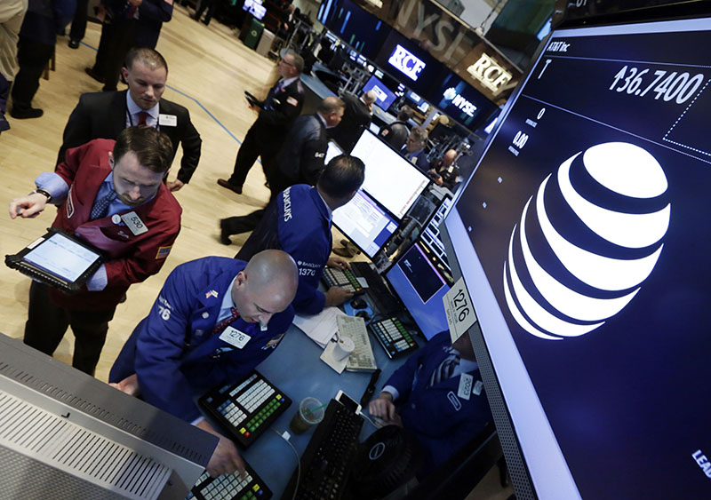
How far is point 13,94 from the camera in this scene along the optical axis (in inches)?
133

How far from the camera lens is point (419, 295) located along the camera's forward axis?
6.97 ft

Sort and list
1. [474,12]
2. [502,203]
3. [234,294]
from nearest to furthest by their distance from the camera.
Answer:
1. [502,203]
2. [234,294]
3. [474,12]

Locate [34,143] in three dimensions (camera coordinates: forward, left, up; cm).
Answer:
(327, 299, 99)

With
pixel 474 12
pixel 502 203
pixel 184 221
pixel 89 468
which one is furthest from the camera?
pixel 474 12

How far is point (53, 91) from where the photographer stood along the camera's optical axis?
13.3 ft

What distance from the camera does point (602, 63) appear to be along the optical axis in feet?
2.72

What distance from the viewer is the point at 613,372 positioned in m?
0.58

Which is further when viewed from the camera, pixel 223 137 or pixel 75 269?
pixel 223 137

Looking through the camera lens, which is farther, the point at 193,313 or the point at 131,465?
the point at 193,313

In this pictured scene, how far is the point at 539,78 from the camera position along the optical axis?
1150 mm

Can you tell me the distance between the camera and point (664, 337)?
523 mm

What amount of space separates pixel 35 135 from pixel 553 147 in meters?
4.40

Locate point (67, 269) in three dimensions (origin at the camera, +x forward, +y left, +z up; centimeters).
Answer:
(134, 110, -7)

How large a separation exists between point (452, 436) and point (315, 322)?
87cm

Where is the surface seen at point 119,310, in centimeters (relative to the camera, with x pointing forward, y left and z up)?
(246, 165, -42)

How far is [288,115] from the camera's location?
374 cm

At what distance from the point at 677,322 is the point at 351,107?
16.1ft

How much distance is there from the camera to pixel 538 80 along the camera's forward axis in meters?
1.16

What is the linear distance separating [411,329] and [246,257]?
1.13m

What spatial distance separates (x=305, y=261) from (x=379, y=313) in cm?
64

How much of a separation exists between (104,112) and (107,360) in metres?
1.50
